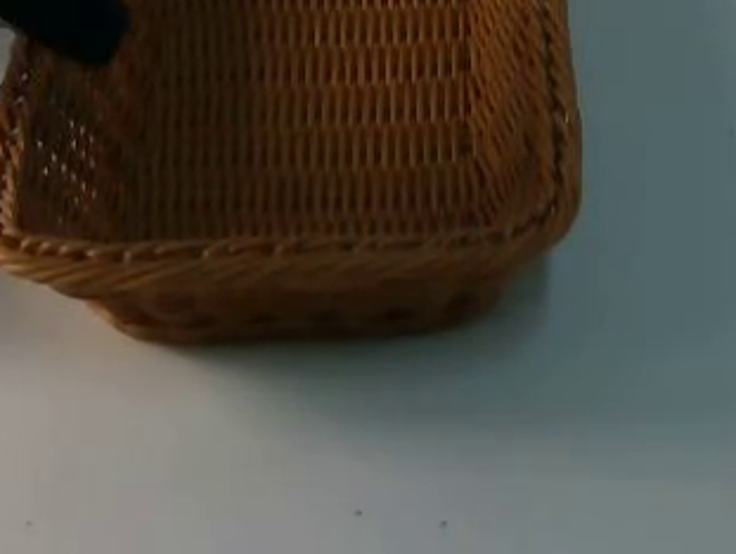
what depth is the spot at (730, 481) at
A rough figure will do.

The spot at (730, 481) sits 46 cm from the camera.

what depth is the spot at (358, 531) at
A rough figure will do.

The spot at (358, 531) sits 46 cm from the camera.

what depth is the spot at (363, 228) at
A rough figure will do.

The spot at (363, 228) sits 54 cm from the camera.

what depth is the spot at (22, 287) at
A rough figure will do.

The spot at (22, 287) sits 54 cm from the camera.

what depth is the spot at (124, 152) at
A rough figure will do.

The spot at (124, 152) sits 57 cm from the camera.

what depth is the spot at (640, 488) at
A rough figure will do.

The spot at (640, 488) sits 46 cm from the camera.

